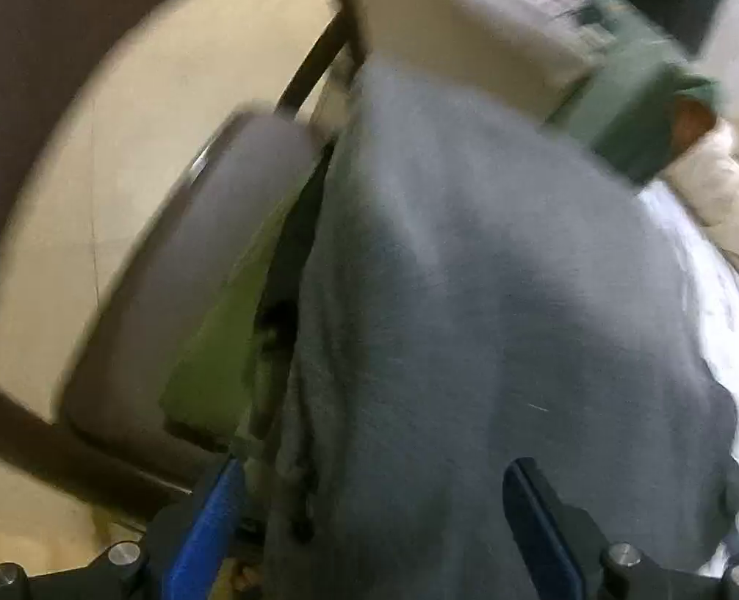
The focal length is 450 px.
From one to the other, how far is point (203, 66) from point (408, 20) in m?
0.81

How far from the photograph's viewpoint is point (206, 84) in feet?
3.55

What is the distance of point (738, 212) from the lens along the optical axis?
25.74 inches

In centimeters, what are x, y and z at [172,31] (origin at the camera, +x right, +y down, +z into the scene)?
(-62.1, -87.6, 116.1)

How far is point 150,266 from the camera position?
0.30 meters

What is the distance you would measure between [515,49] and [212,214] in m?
0.45

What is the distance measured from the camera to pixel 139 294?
0.28 metres

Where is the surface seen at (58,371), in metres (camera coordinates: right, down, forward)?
(-0.530, 0.108, 0.630)

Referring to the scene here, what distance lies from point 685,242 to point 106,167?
112.9 centimetres

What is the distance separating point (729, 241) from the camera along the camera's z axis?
0.70 m

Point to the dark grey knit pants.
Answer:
(480, 317)

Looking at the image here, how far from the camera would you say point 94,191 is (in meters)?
0.81

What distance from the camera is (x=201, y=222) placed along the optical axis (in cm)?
33.5

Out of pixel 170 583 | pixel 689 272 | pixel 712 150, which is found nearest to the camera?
pixel 170 583

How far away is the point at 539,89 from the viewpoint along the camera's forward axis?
544 millimetres

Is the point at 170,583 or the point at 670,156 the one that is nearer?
the point at 170,583

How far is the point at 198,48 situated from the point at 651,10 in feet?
4.19

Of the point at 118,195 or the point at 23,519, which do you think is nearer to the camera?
the point at 23,519
